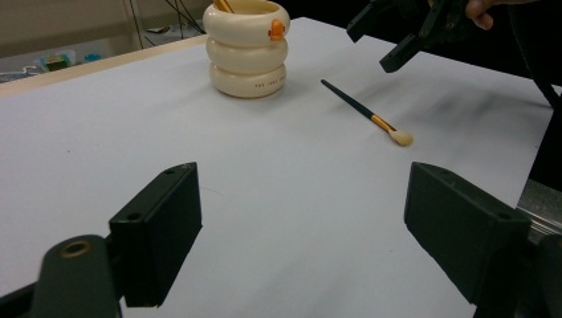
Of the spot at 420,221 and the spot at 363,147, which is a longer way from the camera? The spot at 363,147.
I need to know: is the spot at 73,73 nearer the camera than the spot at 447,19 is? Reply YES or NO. NO.
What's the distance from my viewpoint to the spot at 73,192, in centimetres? Around 23.0cm.
